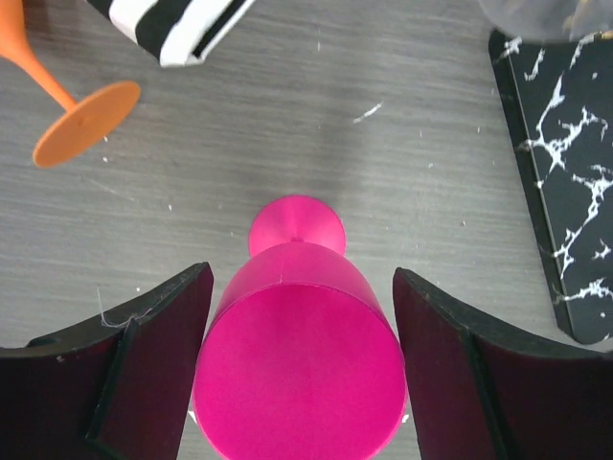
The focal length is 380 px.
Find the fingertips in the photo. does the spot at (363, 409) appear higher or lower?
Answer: lower
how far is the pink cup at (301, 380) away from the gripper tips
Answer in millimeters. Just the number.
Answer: 41
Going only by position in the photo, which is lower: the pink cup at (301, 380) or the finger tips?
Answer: the pink cup at (301, 380)
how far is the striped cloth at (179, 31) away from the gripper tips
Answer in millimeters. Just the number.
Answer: 176
